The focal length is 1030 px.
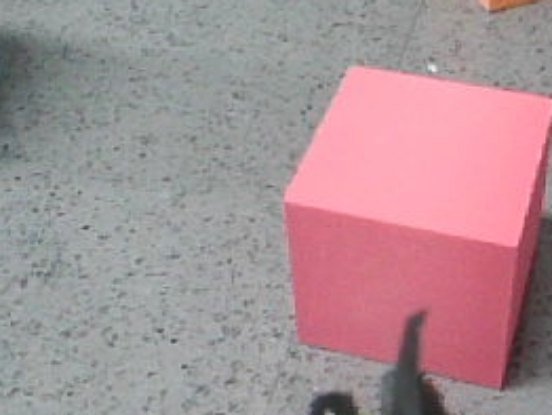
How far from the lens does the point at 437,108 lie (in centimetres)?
28.9

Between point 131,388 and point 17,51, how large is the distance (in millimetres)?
180

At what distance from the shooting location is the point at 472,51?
40.5 cm

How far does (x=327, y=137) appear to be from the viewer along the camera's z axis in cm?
28.4

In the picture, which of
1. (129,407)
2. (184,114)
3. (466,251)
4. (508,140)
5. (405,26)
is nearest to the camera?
(466,251)

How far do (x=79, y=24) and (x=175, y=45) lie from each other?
4.6 cm

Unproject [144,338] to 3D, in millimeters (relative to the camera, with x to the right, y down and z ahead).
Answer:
(-39, 39, 316)

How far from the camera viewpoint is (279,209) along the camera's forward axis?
1.151 feet

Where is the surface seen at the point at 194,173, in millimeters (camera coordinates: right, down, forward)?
(-28, -12, 367)

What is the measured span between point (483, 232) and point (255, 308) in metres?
0.092

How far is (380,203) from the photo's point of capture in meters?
0.263

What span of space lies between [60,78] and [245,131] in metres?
0.082

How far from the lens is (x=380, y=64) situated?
0.403 meters

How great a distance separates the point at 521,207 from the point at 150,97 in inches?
7.21

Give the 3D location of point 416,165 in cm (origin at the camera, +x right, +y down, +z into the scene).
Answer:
(3.7, -1.1, 27.3)

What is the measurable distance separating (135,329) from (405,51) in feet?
0.536

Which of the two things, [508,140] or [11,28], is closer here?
[508,140]

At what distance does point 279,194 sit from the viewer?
356 mm

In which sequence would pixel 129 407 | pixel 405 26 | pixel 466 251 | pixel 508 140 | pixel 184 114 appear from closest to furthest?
pixel 466 251 < pixel 508 140 < pixel 129 407 < pixel 184 114 < pixel 405 26

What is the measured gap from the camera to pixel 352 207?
0.264m

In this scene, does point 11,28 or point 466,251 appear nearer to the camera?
point 466,251

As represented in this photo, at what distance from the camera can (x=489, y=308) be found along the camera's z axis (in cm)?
26.7
